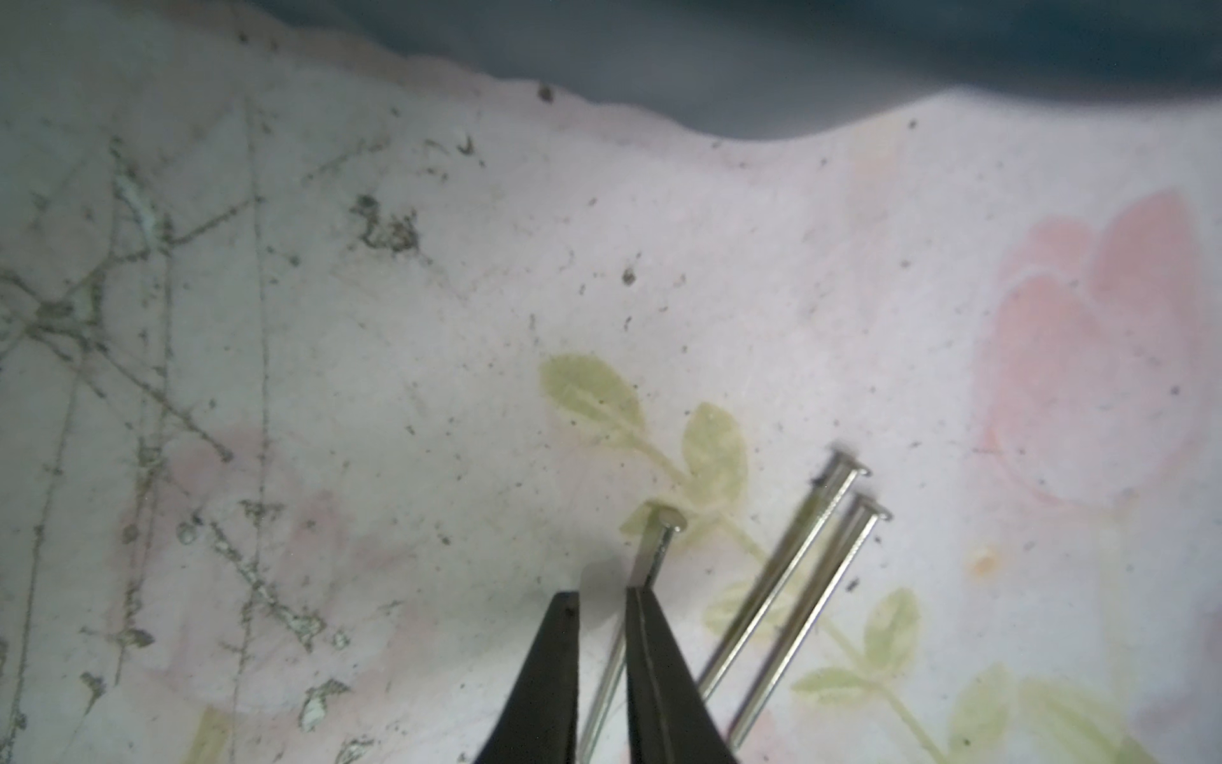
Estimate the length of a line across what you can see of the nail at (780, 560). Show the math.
True size ≈ 6.1 cm
Edge pixels: (705, 667), (854, 459)
Size in the image = √((854 − 705)² + (667 − 459)²) = 256 px
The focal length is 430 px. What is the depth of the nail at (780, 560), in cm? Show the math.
Depth = focal length × true size ÷ size in the image = 430 × 6.1 ÷ 256 = 10.2 cm
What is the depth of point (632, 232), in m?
0.084
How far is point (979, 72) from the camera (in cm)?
8.0
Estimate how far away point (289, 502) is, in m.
0.095
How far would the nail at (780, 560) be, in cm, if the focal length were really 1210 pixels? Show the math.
Depth = focal length × true size ÷ size in the image = 1210 × 6.1 ÷ 256 = 28.8 cm
